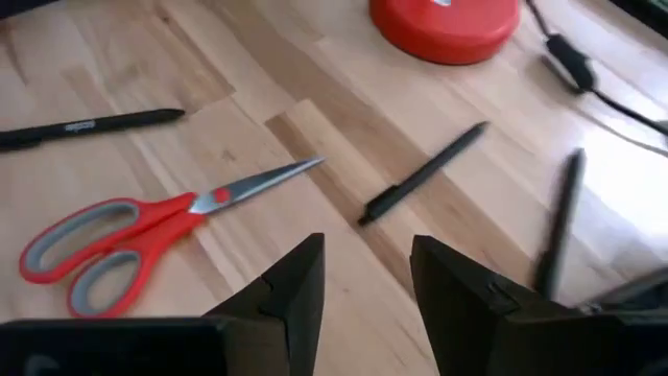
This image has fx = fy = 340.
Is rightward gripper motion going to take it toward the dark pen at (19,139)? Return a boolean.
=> false
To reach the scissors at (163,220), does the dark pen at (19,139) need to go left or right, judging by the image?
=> right
